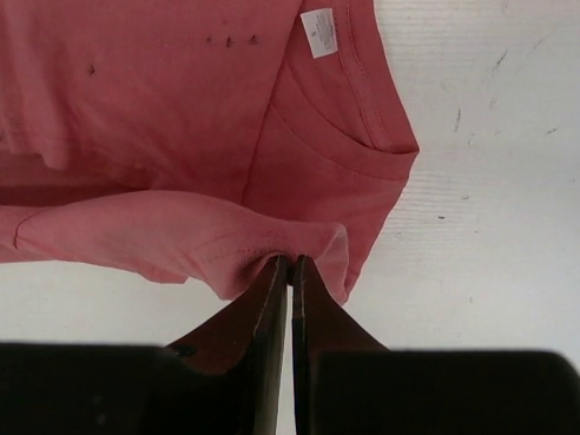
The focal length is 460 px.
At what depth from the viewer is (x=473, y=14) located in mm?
274

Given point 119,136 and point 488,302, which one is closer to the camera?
point 119,136

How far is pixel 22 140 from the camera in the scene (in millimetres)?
316

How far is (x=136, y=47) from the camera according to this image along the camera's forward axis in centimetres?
28.9

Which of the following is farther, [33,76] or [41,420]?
[33,76]

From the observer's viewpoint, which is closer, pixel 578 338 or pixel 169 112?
pixel 169 112

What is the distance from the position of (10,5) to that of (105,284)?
0.649 feet

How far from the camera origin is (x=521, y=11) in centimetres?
27.1

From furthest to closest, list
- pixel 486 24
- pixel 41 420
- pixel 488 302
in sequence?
pixel 488 302 → pixel 486 24 → pixel 41 420

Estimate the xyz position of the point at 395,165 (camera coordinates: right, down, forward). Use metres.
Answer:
(0.070, -0.034, 0.302)

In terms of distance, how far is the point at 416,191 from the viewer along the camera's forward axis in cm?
31.8

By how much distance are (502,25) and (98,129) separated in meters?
0.264

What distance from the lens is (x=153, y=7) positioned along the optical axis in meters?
0.280

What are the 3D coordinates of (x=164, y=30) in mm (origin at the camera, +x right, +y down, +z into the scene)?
(-77, -115, 285)

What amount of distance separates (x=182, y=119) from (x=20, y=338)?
0.781ft

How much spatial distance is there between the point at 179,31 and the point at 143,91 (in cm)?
4.5

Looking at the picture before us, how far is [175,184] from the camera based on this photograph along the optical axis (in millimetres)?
316

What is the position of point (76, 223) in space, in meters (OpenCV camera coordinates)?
(-0.133, 0.004, 0.292)

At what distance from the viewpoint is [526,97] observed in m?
0.290

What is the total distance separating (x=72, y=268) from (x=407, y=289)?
255 millimetres

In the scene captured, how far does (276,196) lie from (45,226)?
0.152 metres

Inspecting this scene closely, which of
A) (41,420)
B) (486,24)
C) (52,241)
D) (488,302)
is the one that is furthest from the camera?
(488,302)

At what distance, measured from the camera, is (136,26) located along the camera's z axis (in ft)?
0.933
